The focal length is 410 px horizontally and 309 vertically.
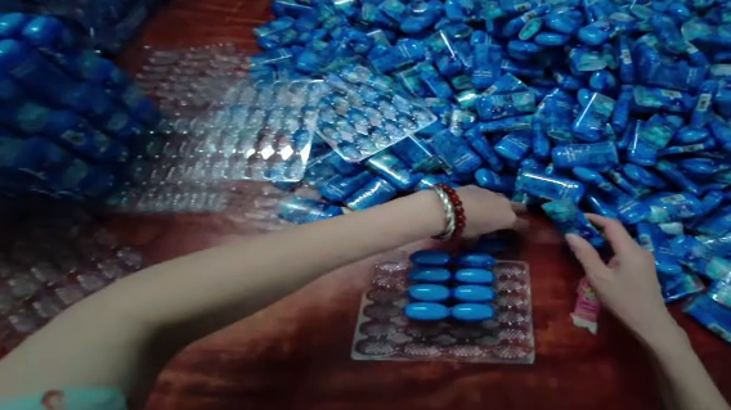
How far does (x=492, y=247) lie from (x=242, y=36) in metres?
0.568

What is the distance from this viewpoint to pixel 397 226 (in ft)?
1.060

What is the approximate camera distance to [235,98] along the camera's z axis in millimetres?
502

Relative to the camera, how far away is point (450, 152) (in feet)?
1.482

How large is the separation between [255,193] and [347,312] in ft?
0.654

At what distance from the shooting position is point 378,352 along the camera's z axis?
41.8cm

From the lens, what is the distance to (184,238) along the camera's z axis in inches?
20.36

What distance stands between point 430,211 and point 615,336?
10.82 inches

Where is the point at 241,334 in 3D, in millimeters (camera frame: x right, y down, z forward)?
(-107, 159, 456)

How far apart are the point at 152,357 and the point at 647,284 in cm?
33.8

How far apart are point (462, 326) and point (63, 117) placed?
44.5 centimetres

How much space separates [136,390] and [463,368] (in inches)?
10.52

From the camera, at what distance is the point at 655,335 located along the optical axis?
0.298 meters

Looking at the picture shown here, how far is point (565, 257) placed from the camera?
0.428 meters

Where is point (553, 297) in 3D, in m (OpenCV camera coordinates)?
(0.200, 0.131, 0.419)

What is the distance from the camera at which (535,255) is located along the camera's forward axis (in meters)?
0.433

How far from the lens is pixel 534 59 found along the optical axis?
451 millimetres

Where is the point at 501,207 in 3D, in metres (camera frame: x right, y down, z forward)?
(0.131, 0.005, 0.376)
